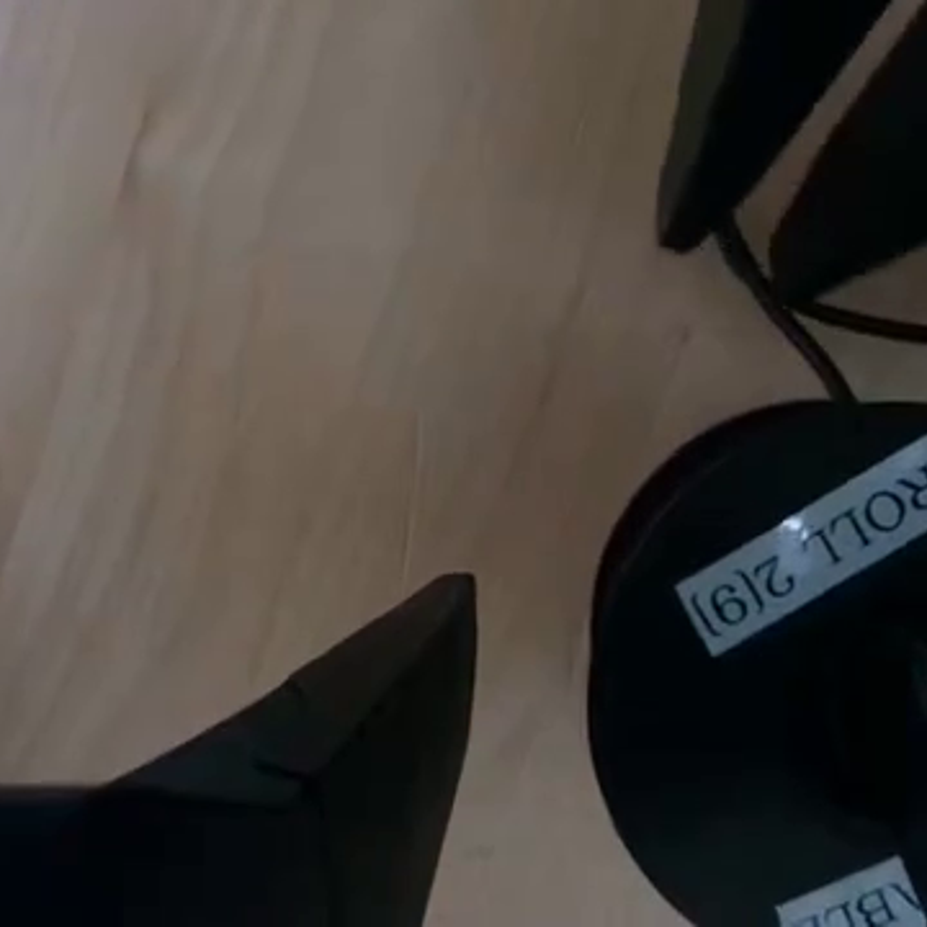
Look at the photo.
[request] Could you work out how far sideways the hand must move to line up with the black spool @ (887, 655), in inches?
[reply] Right: 1 inch
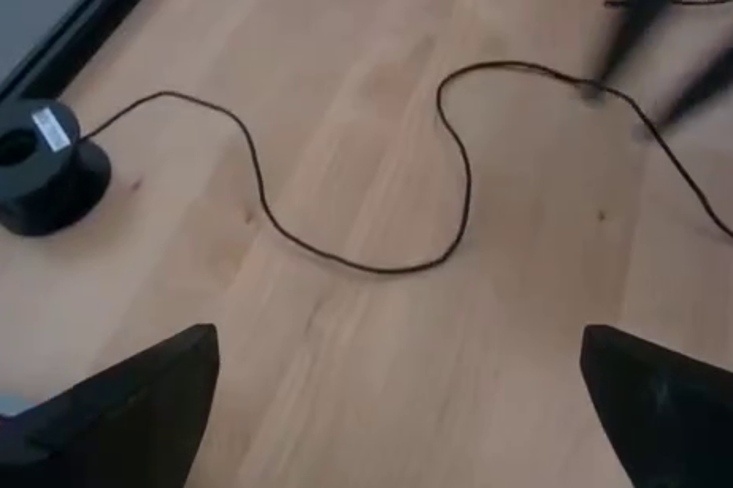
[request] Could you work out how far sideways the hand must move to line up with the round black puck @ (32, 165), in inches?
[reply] Left: 7 inches
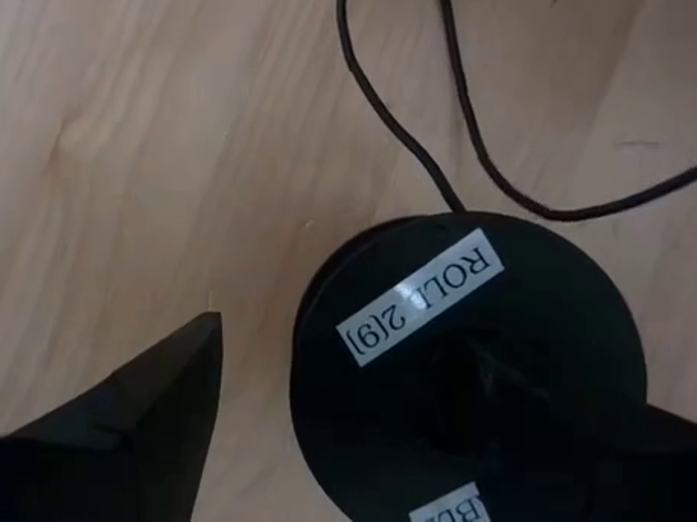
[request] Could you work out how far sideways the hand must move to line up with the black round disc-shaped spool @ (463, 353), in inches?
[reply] Right: 1 inch
